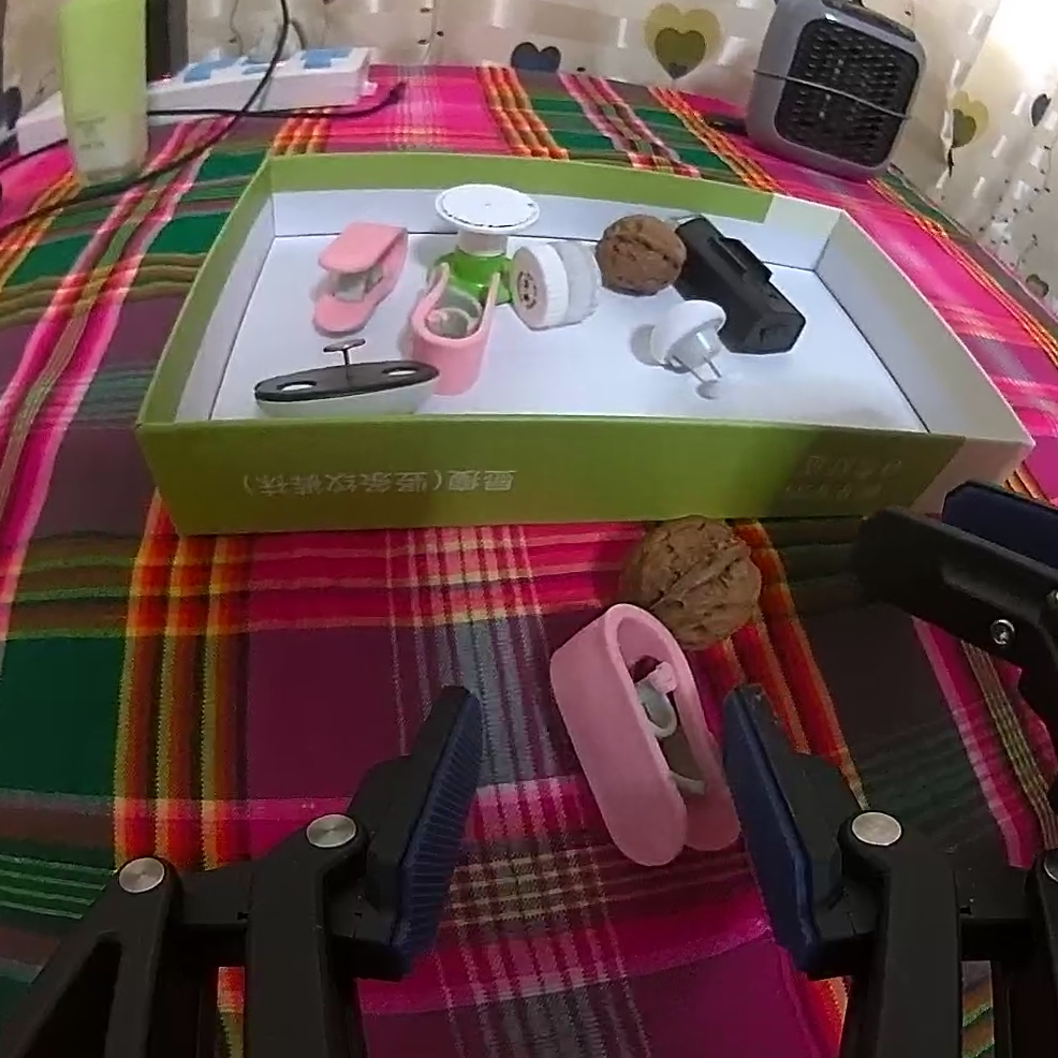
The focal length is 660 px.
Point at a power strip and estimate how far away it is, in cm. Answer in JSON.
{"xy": [319, 81], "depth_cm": 30.7}
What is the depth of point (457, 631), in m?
0.14
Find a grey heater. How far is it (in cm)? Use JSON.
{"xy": [836, 85], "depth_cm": 35.0}
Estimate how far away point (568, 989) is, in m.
0.10
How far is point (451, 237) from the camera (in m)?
0.23
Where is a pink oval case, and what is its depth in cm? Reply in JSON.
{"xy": [641, 741], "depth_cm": 10.9}
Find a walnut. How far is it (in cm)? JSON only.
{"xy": [691, 581], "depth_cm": 13.3}
